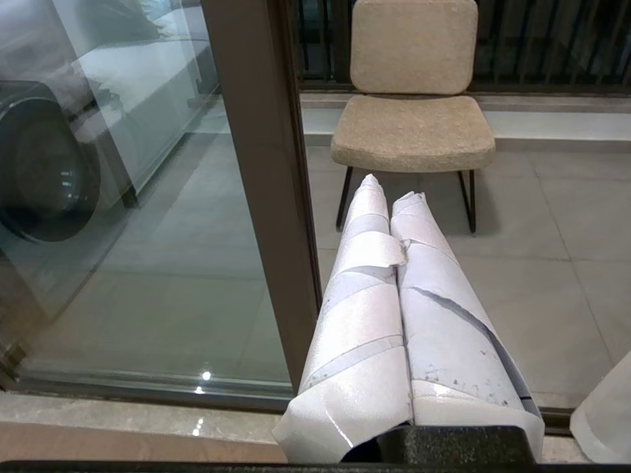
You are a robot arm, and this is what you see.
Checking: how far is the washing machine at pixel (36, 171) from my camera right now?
807 millimeters
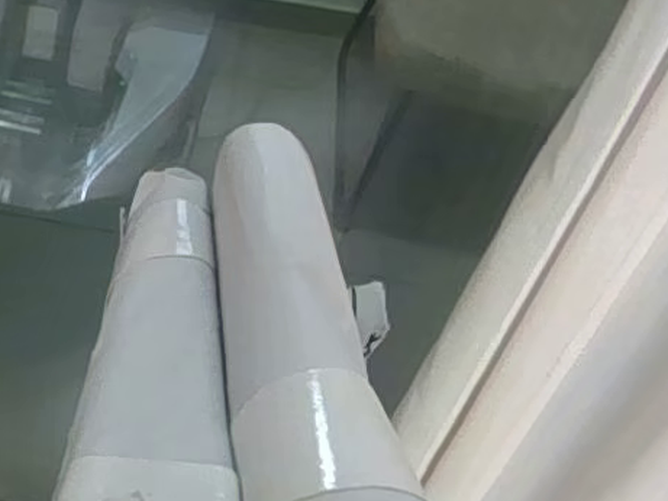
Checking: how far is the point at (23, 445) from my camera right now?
1034 millimeters
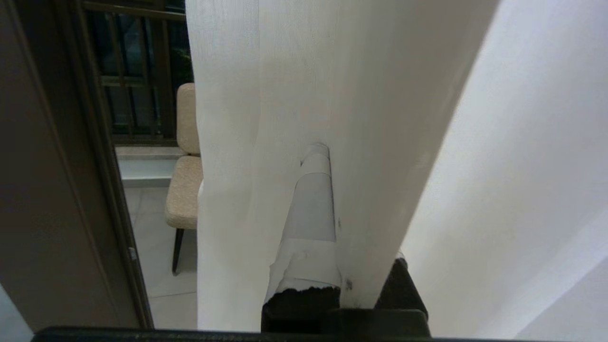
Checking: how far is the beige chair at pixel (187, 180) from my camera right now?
1622 millimeters
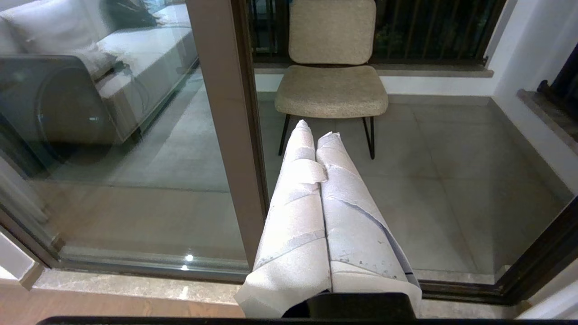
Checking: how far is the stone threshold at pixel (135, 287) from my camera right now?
1250 millimeters
